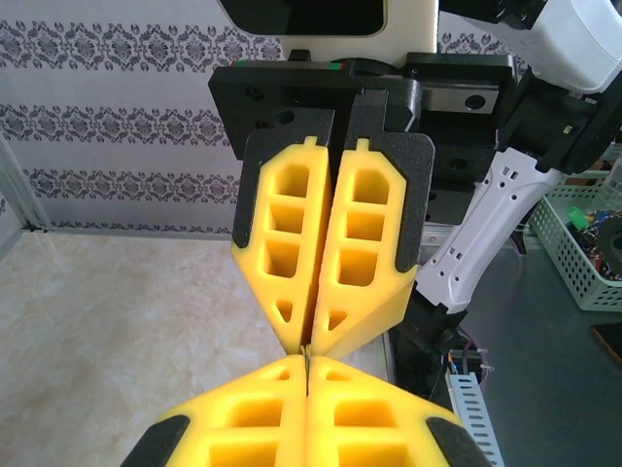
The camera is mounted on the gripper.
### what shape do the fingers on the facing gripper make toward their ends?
tapered to a point

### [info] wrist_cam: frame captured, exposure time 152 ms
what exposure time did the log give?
the log gave an exposure time of 152 ms.

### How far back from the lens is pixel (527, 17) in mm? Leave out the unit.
218

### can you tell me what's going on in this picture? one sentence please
a robot arm with yellow and black gripper fingers is pointing at another pair of yellow fingers at the bottom of the view, with a patterned wall and a plastic basket of odds and ends in the background.

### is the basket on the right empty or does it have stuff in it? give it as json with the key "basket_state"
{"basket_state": "has stuff in it"}

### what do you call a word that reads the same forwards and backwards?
a word like that is called a palindrome.

